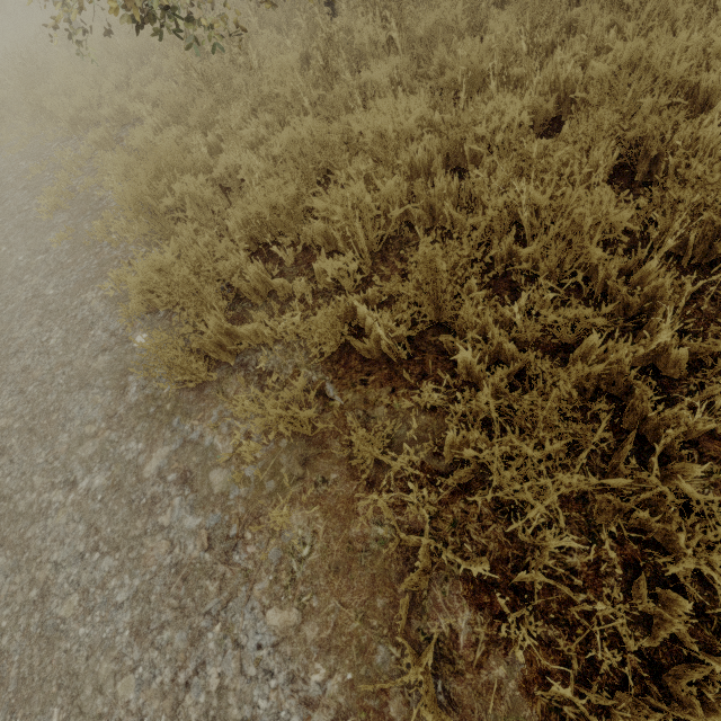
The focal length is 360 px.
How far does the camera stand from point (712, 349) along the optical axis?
1925 mm

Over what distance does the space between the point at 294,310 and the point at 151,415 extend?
1.51 meters

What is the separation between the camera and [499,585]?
1826 millimetres

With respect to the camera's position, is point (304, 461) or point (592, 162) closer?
point (304, 461)

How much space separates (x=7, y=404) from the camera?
12.1 ft

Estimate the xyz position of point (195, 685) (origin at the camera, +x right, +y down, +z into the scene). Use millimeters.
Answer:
(-903, 1778, 1972)

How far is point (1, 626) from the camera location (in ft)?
8.08

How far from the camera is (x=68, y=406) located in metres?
3.43

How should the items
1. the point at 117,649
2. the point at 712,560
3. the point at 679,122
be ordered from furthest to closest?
the point at 679,122
the point at 117,649
the point at 712,560

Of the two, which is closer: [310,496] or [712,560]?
[712,560]

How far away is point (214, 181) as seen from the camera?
4.77 metres

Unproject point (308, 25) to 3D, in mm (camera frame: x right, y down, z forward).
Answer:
(-843, -5393, 5801)

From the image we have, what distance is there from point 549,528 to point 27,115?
570 inches

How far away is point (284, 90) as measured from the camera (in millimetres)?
4543

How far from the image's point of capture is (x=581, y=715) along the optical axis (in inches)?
60.0

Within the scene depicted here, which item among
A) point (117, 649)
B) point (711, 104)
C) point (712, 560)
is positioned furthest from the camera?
point (711, 104)

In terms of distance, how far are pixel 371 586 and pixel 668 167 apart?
11.9ft

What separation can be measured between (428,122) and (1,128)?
1335cm

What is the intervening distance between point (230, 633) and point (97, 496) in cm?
158

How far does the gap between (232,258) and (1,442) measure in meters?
2.81

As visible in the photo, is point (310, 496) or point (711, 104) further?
point (711, 104)

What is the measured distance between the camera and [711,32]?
295 cm

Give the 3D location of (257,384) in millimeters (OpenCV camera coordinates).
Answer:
(-835, 196, 2922)
